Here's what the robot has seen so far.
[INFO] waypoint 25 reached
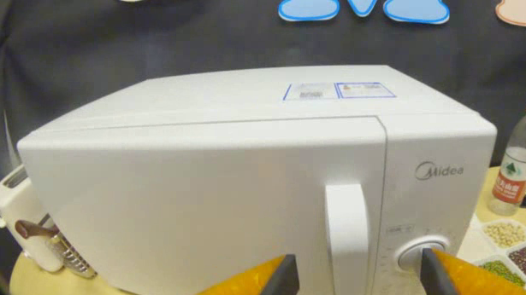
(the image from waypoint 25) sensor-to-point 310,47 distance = 50.9 cm
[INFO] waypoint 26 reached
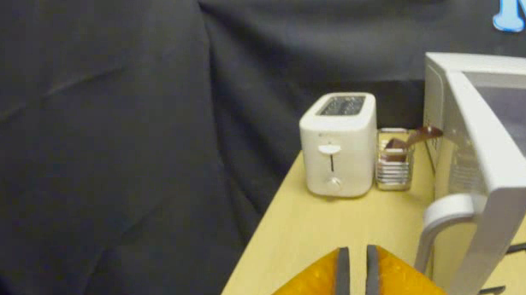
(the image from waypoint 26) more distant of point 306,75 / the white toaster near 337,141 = Point 306,75
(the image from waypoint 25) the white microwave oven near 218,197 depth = 17.6 cm
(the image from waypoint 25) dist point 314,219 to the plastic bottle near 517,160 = 35.8 cm
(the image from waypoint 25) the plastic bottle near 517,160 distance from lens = 27.9 cm
